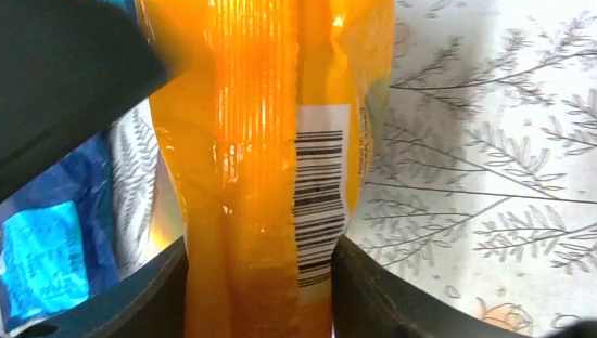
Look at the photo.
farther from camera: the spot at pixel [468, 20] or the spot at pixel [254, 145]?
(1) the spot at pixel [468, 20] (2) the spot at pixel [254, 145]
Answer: (1) the spot at pixel [468, 20]
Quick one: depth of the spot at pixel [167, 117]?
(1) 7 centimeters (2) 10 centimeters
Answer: (2) 10 centimeters
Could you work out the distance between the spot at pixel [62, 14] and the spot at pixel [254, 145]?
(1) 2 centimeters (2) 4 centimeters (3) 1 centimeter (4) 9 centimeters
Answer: (2) 4 centimeters
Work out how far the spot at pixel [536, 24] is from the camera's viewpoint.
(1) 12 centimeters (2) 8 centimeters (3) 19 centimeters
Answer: (3) 19 centimeters
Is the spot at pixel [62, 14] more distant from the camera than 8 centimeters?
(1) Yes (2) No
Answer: (2) No
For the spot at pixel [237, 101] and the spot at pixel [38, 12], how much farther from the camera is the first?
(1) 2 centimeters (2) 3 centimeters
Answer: (2) 3 centimeters
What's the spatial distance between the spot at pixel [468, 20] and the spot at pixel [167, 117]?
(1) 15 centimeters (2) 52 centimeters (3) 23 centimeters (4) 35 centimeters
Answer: (1) 15 centimeters
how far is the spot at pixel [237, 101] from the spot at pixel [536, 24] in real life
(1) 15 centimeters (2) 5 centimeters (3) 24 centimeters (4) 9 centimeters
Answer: (1) 15 centimeters
